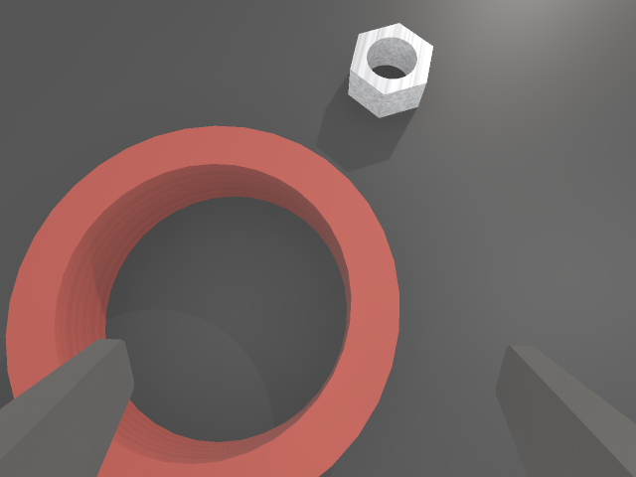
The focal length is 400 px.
Prompt: Quick one: lateral offset from the jaws to the nut (millimeters)? No need to be exact. Format: JSON Count left as positive.
Response: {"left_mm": -27}

Prompt: Please state the horizontal and vertical adjustment that aligns the gripper's axis with the spot at pixel (601, 217). Measure in millimeters. No need to be exact. Format: JSON Positive means left and up.
Response: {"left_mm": -93, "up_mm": 10}

Prompt: How far away from the fingertips is the roll of tape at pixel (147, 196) (millimeters)? No need to be exact. Format: JSON
Response: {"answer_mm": 73}

Prompt: Advance the TCP 190 millimetres along its approach direction: would it remain short of the nut? Format: JSON
Response: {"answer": false}

Prompt: left or right of the gripper, the spot at pixel (517, 16)? Format: JSON
Response: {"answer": "right"}

Prompt: remaining fingertip advance to the spot at pixel (601, 217) (millimeters)? No need to be exact. Format: JSON
Response: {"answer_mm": 57}

Prompt: Sideways move to line up with the spot at pixel (186, 347), please. Measure in millimeters. No need to be exact. Format: JSON Positive means left.
Response: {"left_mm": 40}

Prompt: What vertical offset, in the gripper frame, lies between the nut and the gripper's approach axis (millimeters)? No need to be exact. Format: JSON Positive means up.
Response: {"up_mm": 59}

